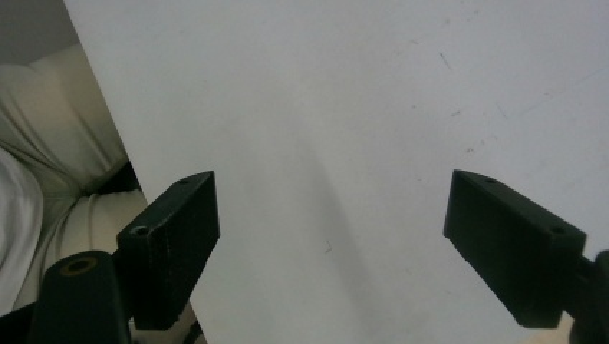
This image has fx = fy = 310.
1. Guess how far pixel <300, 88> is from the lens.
0.227 m
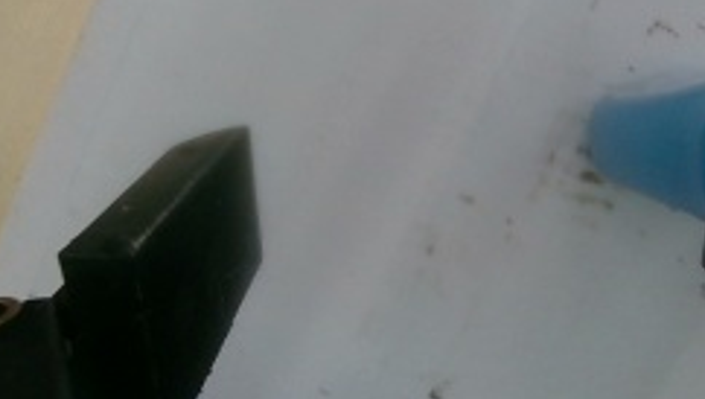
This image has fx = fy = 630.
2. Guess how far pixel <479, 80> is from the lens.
0.301 m
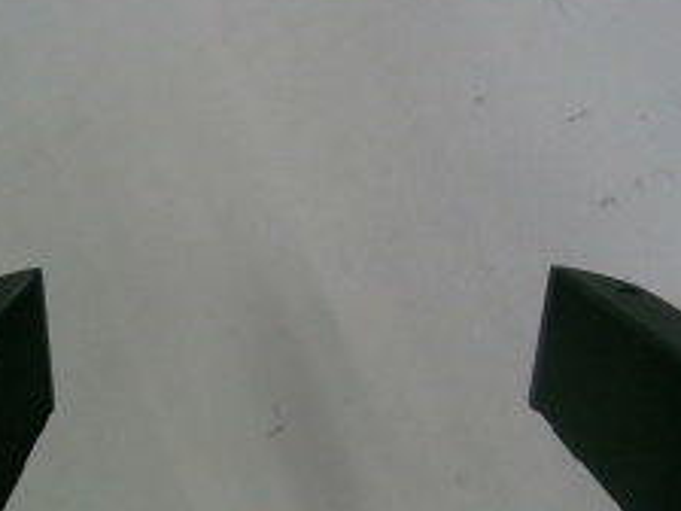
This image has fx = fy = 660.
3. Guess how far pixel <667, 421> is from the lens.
0.083 m
